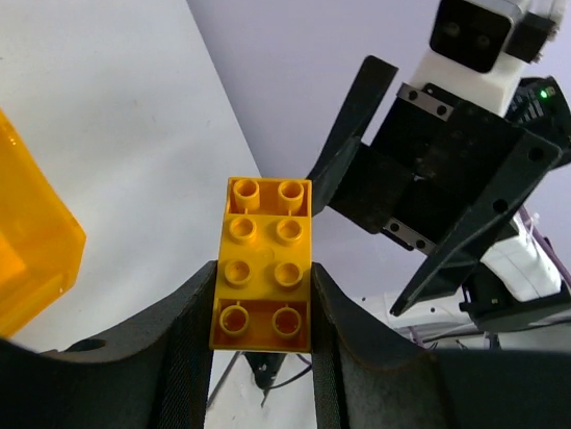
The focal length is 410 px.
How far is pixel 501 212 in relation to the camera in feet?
0.71

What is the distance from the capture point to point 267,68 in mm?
830

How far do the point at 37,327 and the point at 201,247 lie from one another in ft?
0.93

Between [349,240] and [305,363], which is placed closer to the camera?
[305,363]

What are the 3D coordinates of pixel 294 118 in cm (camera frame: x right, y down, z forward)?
(2.0, -20.2, 85.8)

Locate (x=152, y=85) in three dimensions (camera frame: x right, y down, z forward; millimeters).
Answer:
(-204, -197, 620)

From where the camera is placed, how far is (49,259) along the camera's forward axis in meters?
0.36

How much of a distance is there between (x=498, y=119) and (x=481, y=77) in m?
0.03

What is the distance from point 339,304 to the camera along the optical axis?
103mm

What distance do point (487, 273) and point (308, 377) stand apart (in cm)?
46.7

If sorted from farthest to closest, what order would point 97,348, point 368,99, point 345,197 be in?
point 345,197
point 368,99
point 97,348

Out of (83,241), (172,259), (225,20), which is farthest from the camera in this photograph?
(225,20)

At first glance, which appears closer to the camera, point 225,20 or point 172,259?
point 172,259

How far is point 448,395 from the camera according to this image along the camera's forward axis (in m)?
0.03

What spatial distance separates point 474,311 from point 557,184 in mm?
410

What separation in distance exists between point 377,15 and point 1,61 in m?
0.60

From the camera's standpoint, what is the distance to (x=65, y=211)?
338 mm

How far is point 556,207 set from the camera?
801mm

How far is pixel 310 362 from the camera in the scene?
85.7cm

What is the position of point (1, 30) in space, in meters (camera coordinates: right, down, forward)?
(-0.291, -0.188, 0.411)

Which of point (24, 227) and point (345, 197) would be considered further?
point (24, 227)

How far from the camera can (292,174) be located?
91.0 cm

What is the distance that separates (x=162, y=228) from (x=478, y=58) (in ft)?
1.45
